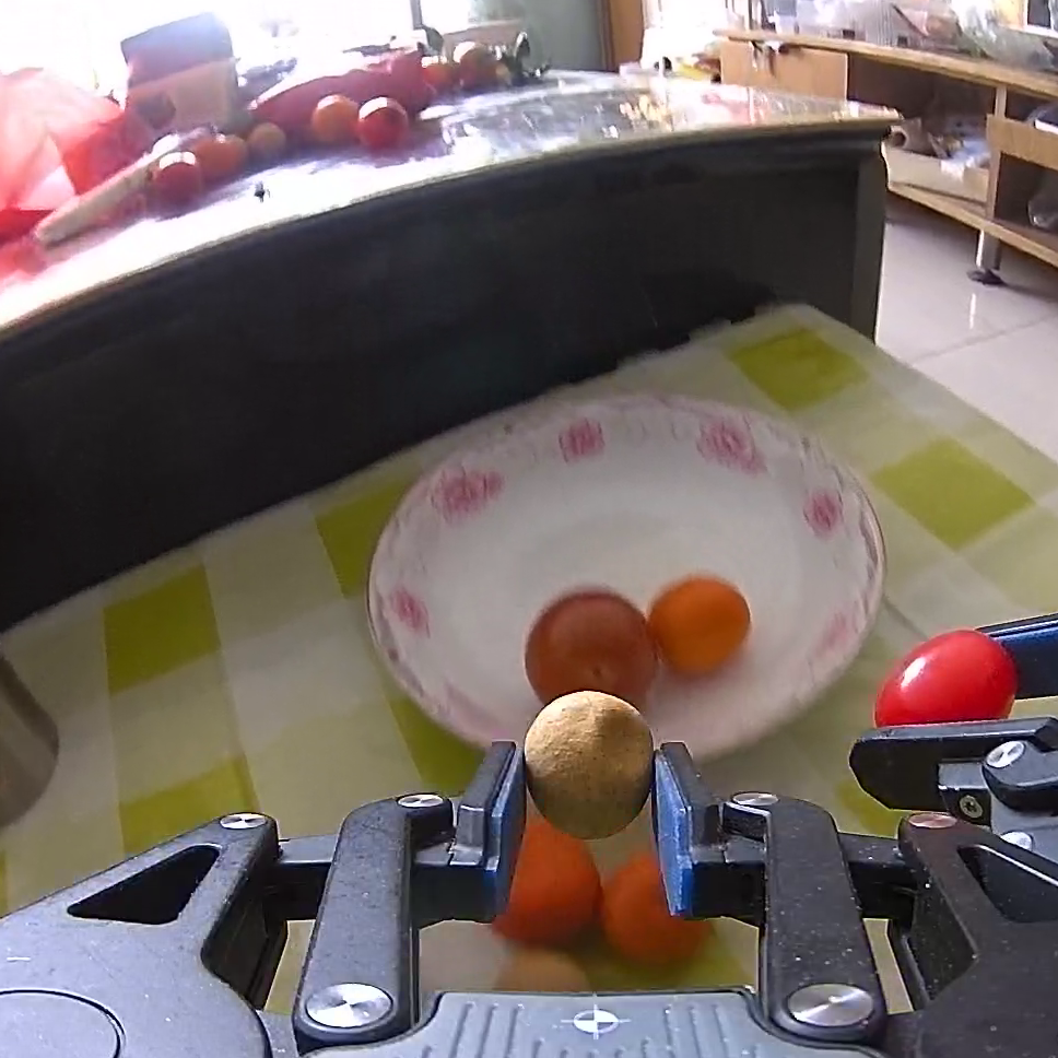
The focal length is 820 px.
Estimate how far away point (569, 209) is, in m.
0.35
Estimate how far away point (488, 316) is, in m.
0.37
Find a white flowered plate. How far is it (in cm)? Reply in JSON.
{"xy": [630, 495], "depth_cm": 33.8}
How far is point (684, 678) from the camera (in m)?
0.27
